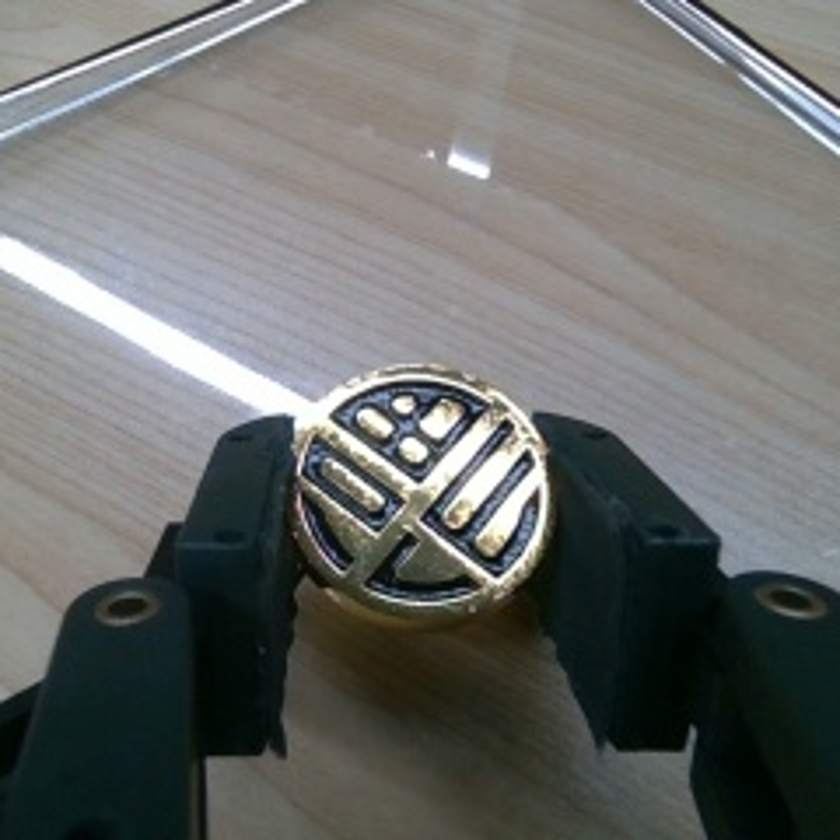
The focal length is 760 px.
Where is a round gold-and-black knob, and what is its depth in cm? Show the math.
Position in the image: (421, 509)
Endpoints: (421, 365), (421, 621)
Span in pixels = 621 - 365 = 256 px
Physical span: about 3.0 cm
Depth = focal length * physical span / span in pixels = 760 * 3.0 / 256 = 8.9 cm
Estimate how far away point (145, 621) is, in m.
0.07
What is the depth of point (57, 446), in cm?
12.9
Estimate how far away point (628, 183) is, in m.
0.15
